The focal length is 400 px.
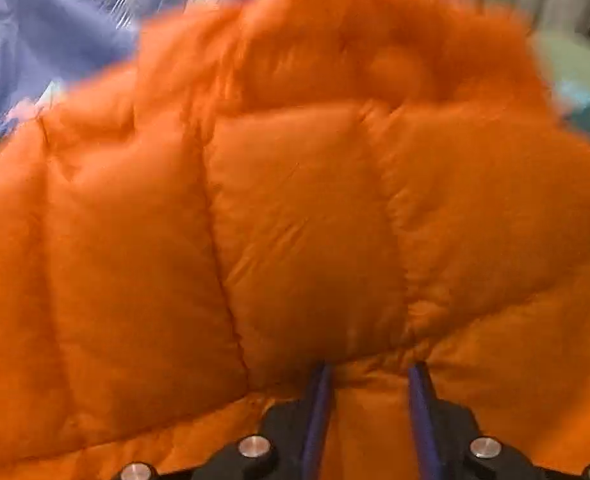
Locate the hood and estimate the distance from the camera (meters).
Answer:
[380, 39], 0.152 meters

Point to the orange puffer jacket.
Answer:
(316,225)

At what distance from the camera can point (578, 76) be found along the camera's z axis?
2.447 feet

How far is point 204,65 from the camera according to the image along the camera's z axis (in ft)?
0.462

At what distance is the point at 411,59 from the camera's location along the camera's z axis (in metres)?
0.156

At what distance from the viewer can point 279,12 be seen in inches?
5.40

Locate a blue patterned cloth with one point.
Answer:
[66,13]

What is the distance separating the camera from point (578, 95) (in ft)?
2.182

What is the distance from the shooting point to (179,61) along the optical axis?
144mm

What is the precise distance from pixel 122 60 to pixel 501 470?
35.18 inches

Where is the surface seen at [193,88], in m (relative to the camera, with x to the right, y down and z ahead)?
(-0.040, -0.058, 0.139)

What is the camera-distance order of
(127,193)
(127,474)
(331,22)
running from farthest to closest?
1. (331,22)
2. (127,193)
3. (127,474)

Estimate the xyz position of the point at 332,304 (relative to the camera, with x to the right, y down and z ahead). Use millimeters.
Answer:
(11, 19, 116)

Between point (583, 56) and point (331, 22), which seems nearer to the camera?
point (331, 22)

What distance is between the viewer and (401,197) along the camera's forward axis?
0.128m

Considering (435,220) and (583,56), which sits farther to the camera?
(583,56)

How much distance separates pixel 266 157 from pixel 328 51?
0.056 m

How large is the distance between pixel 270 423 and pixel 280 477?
18 millimetres

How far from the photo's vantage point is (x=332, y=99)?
143 mm

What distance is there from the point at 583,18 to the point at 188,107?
1.337 metres
